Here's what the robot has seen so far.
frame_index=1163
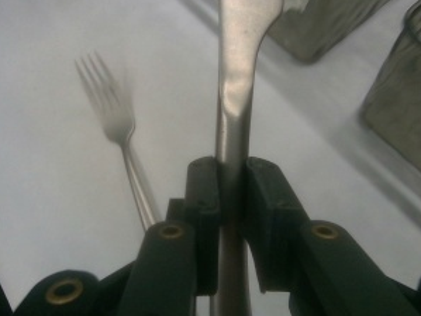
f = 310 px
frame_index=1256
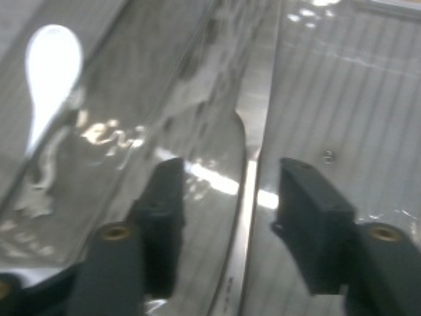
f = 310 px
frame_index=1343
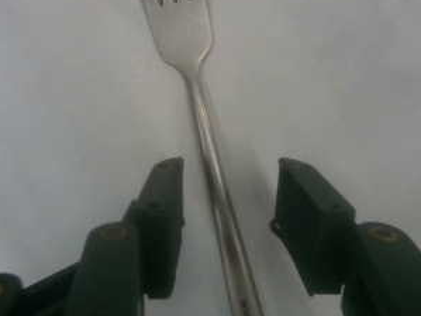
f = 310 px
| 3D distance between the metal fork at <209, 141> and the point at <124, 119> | 3.6 cm |
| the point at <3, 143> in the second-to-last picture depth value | 22.3 cm |
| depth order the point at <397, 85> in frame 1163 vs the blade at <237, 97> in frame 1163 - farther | the point at <397, 85> in frame 1163 |
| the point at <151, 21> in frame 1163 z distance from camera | 24.1 cm |
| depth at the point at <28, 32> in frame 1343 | 12.5 cm |
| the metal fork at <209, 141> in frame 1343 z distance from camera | 12.5 cm |
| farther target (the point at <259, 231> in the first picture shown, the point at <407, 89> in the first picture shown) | the point at <407, 89> in the first picture shown |
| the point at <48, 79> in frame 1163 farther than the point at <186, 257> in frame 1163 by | 18.4 cm |
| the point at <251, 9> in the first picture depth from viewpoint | 8.5 cm |
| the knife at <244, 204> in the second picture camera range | 18.2 cm |
